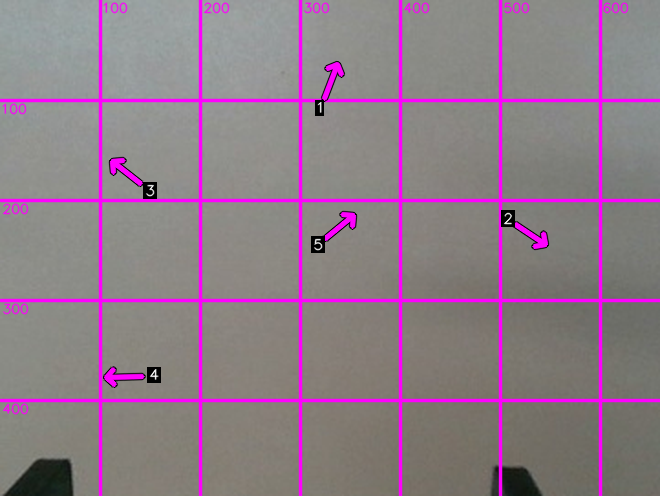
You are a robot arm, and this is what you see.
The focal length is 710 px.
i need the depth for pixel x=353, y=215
58.9 centimeters.
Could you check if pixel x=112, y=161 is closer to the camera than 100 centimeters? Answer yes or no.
Yes.
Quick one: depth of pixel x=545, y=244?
58.5 centimeters.
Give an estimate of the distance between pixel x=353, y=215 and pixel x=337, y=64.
12.2 centimeters.
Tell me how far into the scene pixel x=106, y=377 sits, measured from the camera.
63.4 centimeters.
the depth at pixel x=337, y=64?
56.4 centimeters.
